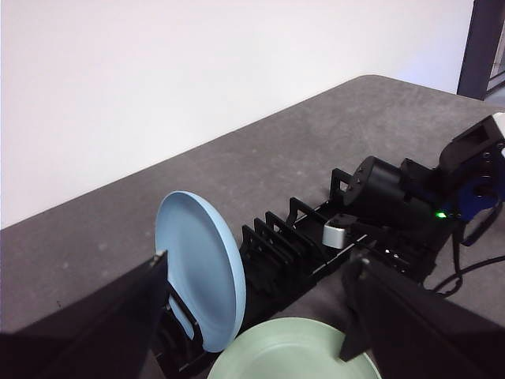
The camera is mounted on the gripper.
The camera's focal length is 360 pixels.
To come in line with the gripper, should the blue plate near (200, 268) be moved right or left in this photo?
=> right
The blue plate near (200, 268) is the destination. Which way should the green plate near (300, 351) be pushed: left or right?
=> left
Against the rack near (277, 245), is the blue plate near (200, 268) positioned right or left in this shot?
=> left
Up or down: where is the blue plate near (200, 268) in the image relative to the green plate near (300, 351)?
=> up
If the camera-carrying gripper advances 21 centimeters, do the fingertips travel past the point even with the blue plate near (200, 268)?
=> No.
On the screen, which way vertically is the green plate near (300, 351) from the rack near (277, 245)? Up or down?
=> down
